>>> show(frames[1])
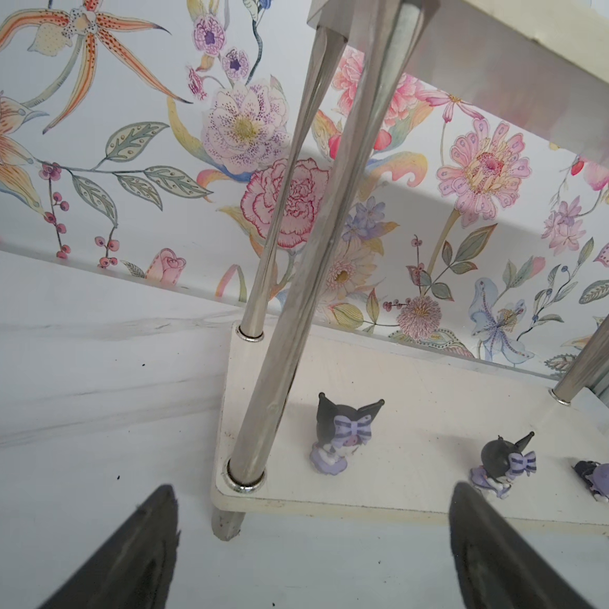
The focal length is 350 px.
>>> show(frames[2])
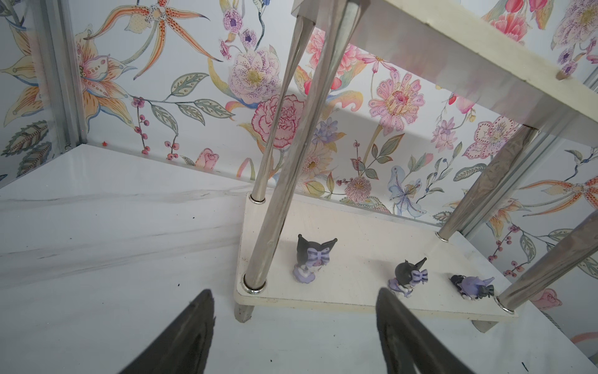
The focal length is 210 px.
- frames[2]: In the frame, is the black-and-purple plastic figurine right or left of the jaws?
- Right
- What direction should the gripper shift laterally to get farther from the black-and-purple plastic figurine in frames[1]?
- Left
